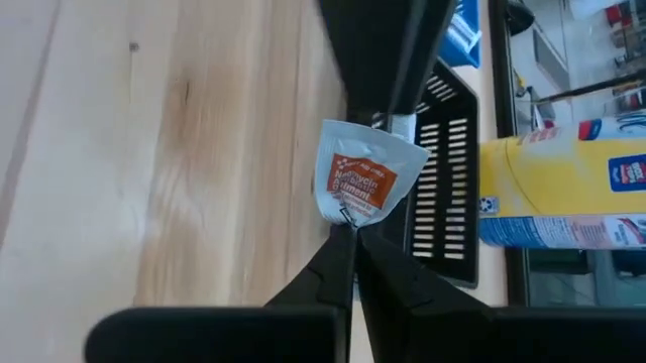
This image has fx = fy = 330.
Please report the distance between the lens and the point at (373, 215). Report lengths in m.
0.101
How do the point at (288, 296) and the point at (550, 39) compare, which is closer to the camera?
point at (288, 296)
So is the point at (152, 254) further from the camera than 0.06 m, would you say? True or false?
True
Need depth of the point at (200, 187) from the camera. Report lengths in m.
0.160
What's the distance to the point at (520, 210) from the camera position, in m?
0.264
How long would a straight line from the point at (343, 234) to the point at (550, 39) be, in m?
4.910
